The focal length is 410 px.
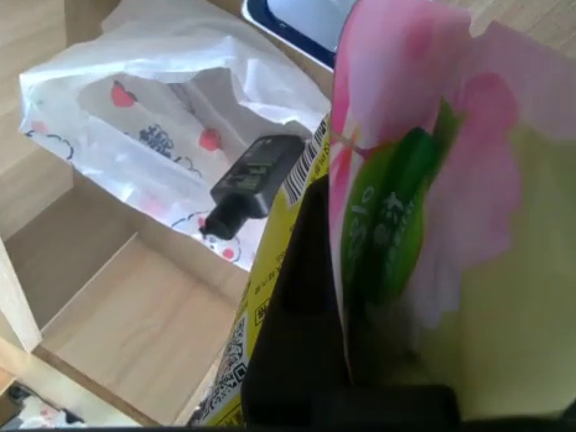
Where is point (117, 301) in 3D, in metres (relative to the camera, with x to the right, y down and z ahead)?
(-0.302, 0.152, 0.746)

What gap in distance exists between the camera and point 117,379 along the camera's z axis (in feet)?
2.30

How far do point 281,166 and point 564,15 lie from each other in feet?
0.84

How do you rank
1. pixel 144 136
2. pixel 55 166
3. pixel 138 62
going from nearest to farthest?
pixel 138 62 < pixel 144 136 < pixel 55 166

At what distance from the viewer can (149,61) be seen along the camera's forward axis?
0.35 m

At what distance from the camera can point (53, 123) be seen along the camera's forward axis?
1.253 feet

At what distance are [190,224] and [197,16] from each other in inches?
7.86

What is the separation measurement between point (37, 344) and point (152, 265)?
217 millimetres

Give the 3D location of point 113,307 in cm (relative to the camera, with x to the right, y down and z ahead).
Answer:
(-30.6, 16.2, 74.0)

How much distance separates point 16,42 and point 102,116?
0.12 meters

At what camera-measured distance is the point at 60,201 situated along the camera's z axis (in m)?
0.75

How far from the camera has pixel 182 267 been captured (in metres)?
0.81

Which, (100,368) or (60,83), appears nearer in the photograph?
(60,83)

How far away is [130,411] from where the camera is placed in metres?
0.69

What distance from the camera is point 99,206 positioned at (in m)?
0.78

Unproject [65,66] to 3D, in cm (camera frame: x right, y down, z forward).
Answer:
(-19.1, -13.0, 36.4)

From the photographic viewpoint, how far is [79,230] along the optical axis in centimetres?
74.5

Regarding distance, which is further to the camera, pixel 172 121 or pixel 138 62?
pixel 172 121

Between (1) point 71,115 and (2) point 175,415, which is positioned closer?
(1) point 71,115

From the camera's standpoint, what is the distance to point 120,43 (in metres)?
0.37

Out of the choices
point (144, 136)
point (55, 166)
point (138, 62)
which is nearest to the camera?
point (138, 62)

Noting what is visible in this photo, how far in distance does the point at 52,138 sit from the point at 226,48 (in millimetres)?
179

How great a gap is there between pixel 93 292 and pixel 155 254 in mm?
126
